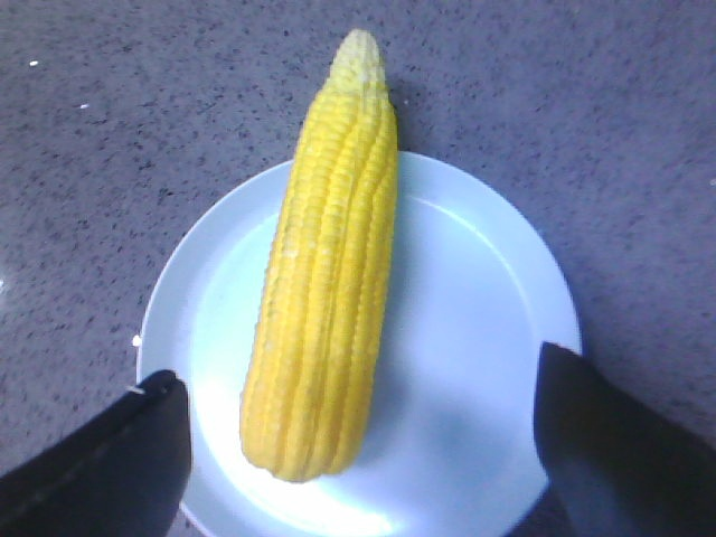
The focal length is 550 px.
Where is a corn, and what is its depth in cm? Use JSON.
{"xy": [317, 344], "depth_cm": 19.8}
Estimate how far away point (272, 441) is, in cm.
19.6
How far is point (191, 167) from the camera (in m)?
0.283
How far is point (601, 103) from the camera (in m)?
0.266
